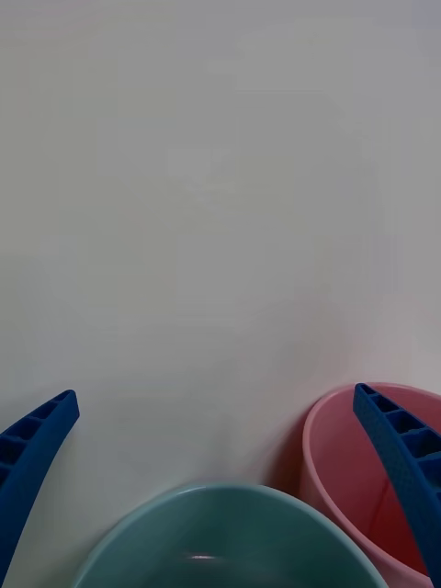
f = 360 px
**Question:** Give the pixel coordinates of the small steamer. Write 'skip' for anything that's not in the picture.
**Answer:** skip

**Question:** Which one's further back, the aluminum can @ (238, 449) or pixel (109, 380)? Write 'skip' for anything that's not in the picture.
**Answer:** skip

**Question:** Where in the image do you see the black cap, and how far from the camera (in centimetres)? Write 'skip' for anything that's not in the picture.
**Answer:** skip

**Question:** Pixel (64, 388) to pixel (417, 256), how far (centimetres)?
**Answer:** approximately 30.1 cm

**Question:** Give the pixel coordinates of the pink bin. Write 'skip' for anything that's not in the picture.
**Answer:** (335, 459)

